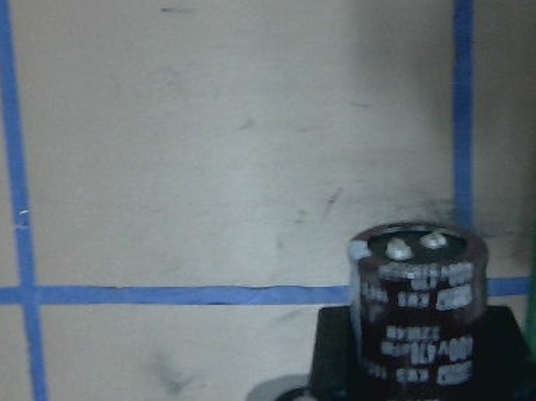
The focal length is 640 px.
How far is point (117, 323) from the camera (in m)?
0.36
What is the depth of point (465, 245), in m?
0.15
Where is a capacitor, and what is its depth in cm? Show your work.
Position in the image: (419, 273)
Edge pixels: (354, 334), (481, 334)
Size in pixels = 481 − 354 = 127 px
True size ≈ 2.8 cm
Depth = focal length × true size / size in pixels = 640 × 2.8 / 127 = 14.1 cm
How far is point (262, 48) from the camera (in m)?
0.34
